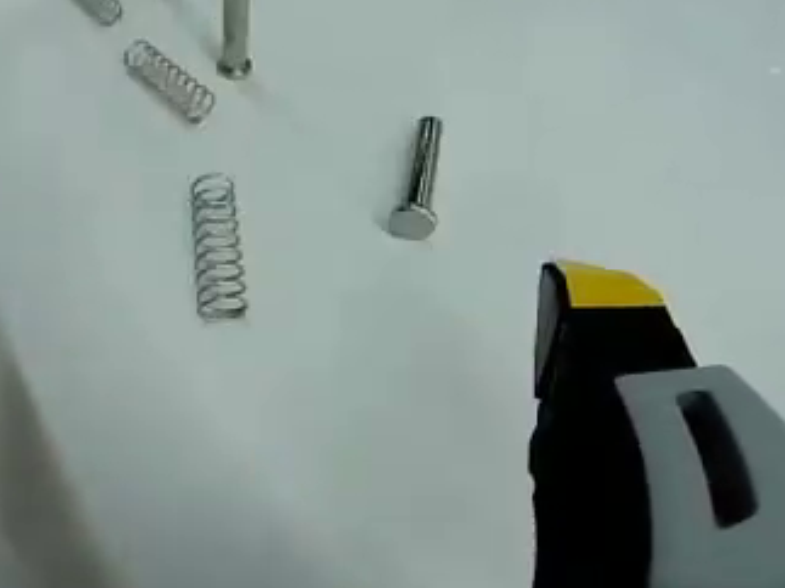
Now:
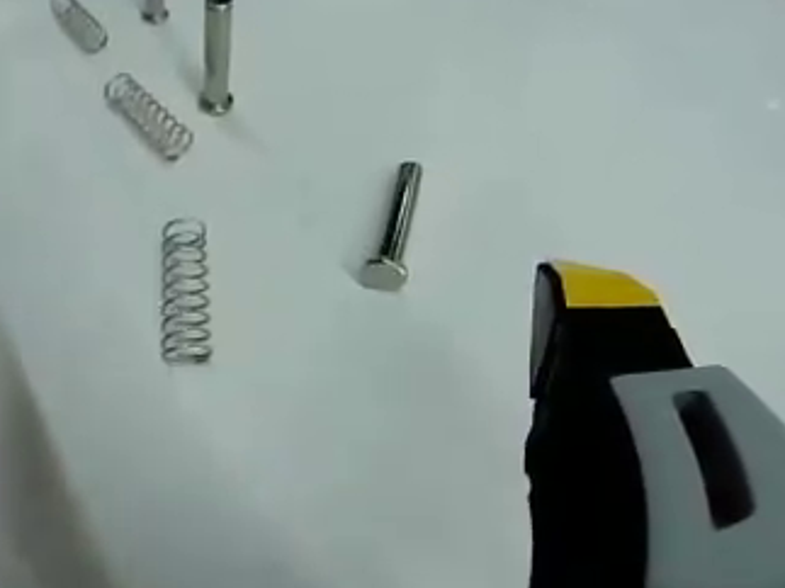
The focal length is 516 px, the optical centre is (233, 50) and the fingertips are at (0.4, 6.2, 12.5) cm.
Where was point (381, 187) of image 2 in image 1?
[402, 141]
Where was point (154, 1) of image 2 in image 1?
out of view
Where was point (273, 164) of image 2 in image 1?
[295, 123]
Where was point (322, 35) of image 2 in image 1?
[333, 3]
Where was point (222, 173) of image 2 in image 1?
[245, 133]
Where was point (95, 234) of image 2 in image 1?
[121, 196]
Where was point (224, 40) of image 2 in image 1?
[243, 3]
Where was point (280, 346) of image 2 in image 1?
[313, 298]
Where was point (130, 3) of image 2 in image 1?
out of view
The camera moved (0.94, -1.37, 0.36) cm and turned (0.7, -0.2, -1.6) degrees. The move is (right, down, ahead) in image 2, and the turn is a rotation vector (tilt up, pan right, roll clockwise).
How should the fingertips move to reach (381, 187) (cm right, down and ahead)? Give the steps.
In image 1: (402, 141)
Lens distortion: too large to triangulate
Depth by eye ~ 20.5 cm
Right of the camera ~ 6.2 cm
Down from the camera ~ 5.8 cm
Offset = (right, down, depth) - fingertips = (6.2, 5.8, 20.5) - (0.4, 6.2, 12.5) = (5.8, -0.4, 8.0) cm
Between the fingers? no
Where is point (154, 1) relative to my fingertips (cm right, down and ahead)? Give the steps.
In image 1: out of view, so can't triangulate
Depth by eye ~ 30.1 cm
Right of the camera = (x - centre x) * depth / focal length = (154 - 233) * 30.1 / 516 = -4.6 cm
Down from the camera = (y - centre y) * depth / focal length = (1 - 50) * 30.1 / 516 = -2.9 cm
Offset = (right, down, depth) - fingertips = (-4.6, -2.9, 30.1) - (0.4, 6.2, 12.5) = (-5.0, -9.1, 17.6) cm
Between the fingers? no
